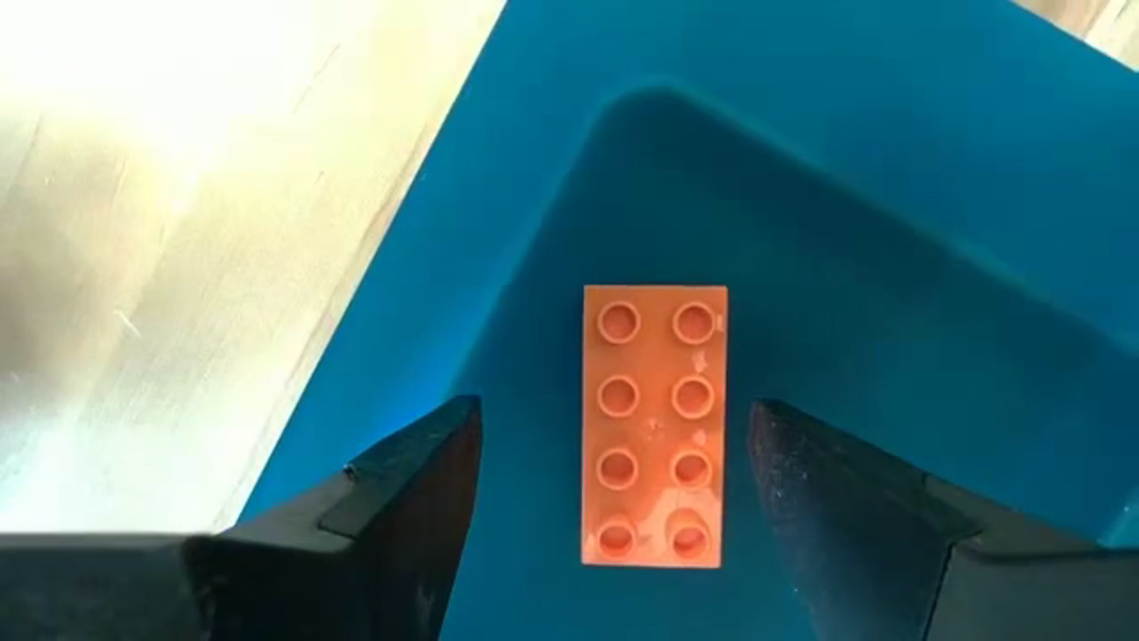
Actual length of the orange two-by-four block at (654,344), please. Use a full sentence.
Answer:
The physical length of the orange two-by-four block at (654,344) comes to roughly 5.8 centimetres.
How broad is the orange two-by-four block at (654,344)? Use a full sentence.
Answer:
The real-world width of the orange two-by-four block at (654,344) is close to 2.8 centimetres.
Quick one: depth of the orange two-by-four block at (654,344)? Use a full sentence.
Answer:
Seen from the camera, the orange two-by-four block at (654,344) lies at a depth of 11.8 centimetres.
